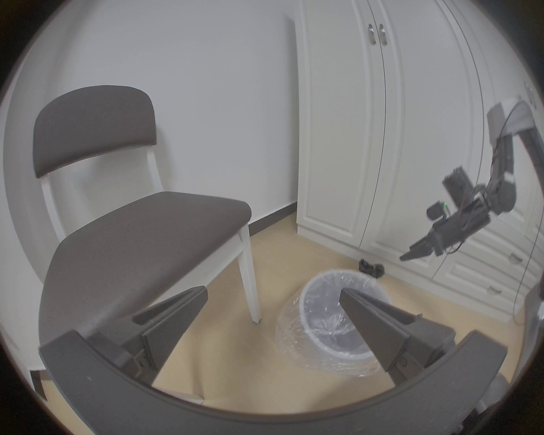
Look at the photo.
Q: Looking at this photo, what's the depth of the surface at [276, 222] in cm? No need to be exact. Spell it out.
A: one hundred twelve centimetres
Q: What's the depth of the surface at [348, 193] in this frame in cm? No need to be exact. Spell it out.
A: sixty-two centimetres
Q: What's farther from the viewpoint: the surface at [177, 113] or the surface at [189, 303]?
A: the surface at [177, 113]
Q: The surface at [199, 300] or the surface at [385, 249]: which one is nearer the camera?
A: the surface at [199, 300]
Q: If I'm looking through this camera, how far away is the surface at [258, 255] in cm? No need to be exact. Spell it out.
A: seventy-nine centimetres
